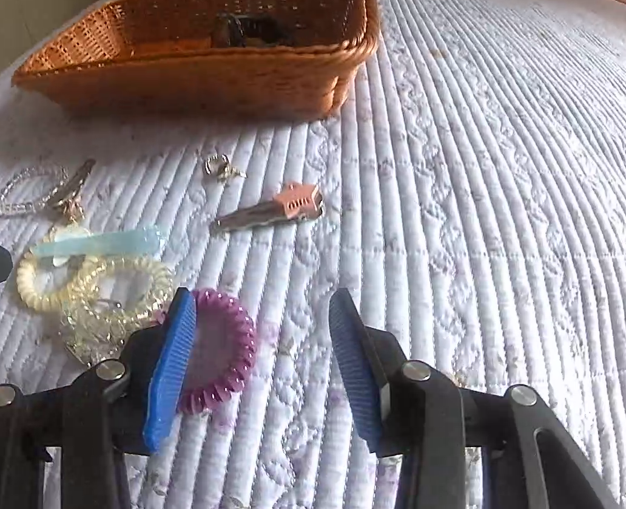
pixel 406,350 observed depth:
147 mm
pixel 261,130 observed depth:
233 mm
pixel 21,431 observed depth:
54 mm
pixel 119,363 observed depth:
76 mm
pixel 500,184 observed depth:
202 mm
pixel 497,334 observed depth:
150 mm
